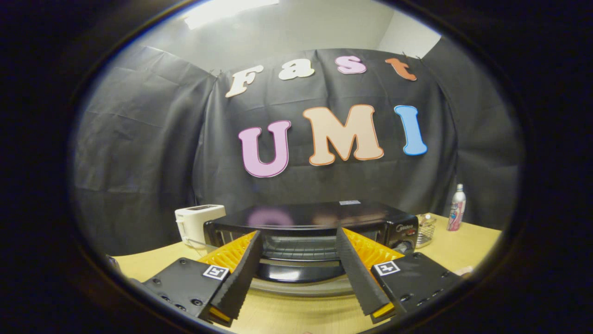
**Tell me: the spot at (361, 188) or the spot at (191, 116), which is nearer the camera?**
The spot at (361, 188)

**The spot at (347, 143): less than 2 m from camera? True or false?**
True

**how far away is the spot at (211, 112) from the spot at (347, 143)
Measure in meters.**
0.908 m

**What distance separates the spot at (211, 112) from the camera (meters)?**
0.844 m

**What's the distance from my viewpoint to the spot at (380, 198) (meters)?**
0.620 m

